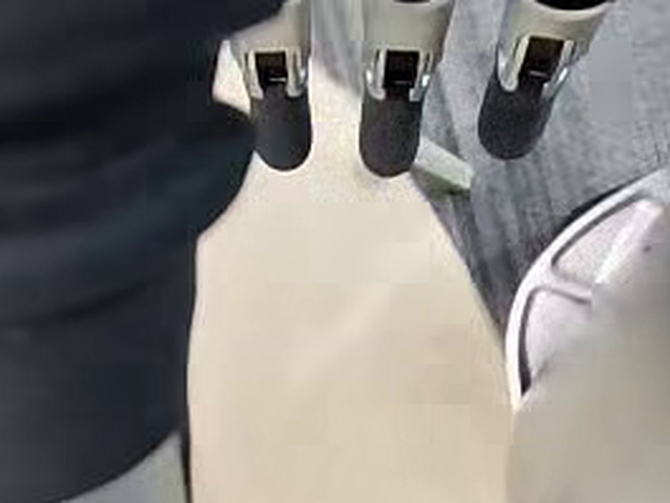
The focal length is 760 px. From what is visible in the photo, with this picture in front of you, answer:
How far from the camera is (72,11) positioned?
0.049 m

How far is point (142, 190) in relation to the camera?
56 mm

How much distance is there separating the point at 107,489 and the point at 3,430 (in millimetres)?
10

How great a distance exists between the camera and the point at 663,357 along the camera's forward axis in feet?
0.420

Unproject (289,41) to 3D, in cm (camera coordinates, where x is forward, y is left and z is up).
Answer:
(14.1, 0.8, 3.8)

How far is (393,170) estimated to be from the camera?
0.629 feet

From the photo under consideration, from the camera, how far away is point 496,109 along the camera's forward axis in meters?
0.174

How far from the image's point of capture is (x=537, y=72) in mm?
156

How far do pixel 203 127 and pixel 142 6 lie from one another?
0.41 inches

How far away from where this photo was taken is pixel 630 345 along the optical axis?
0.143 meters

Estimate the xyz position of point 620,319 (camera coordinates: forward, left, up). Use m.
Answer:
(0.155, -0.060, -0.014)

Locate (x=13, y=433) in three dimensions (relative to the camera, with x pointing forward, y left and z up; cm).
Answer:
(5.8, 2.4, -1.4)

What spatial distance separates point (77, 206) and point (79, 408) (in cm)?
1.6

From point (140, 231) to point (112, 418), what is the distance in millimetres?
16

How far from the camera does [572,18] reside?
139 millimetres

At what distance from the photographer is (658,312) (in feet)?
0.468
